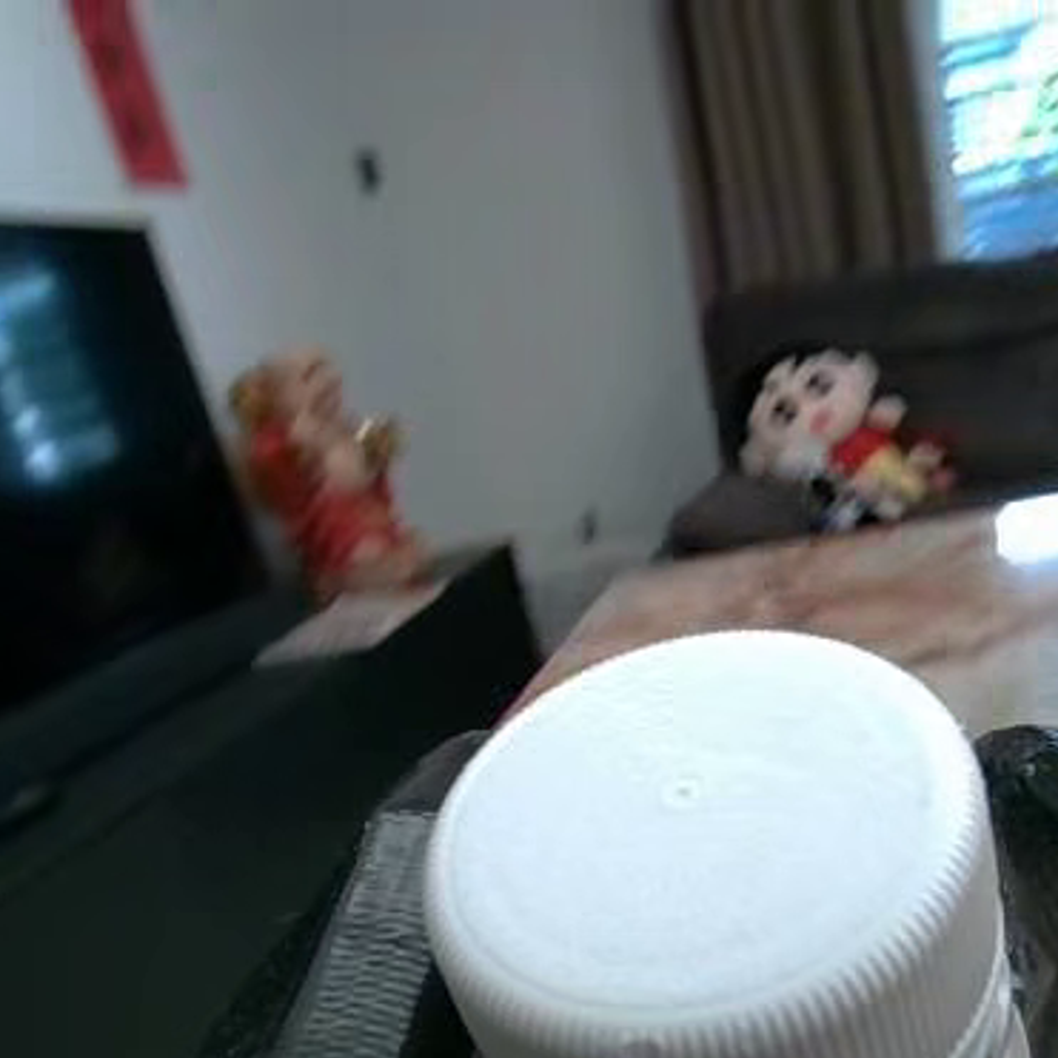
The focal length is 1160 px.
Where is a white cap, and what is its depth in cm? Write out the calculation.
Pixel: (714, 868)
Edges: (442, 970), (996, 901)
Span in pixels = √((996 − 442)² + (970 − 901)²) = 558 px
True span ≈ 3.2 cm
Distance from the camera = focal length × true span / span in pixels = 1160 × 3.2 / 558 = 6.7 cm
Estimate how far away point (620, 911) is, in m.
0.063
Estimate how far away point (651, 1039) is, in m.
0.058
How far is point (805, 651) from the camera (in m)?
0.079
